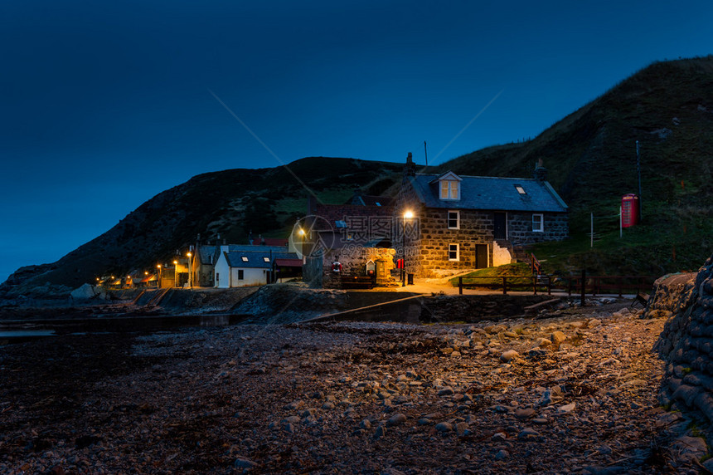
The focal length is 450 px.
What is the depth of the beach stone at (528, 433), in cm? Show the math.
Edges: (518, 435), (539, 434)
Actual span ~ 30.3 cm
Apparent span = sqrt((539 - 518)**2 + (435 - 434)**2) = 21 px
Depth = focal length * actual span / apparent span = 450 * 30.3 / 21 = 649.3 cm
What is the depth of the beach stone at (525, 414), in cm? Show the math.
Edges: (515, 415), (536, 414)
Actual span ~ 34.1 cm
Apparent span = sqrt((536 - 515)**2 + (415 - 414)**2) = 21 px
Depth = focal length * actual span / apparent span = 450 * 34.1 / 21 = 730.7 cm
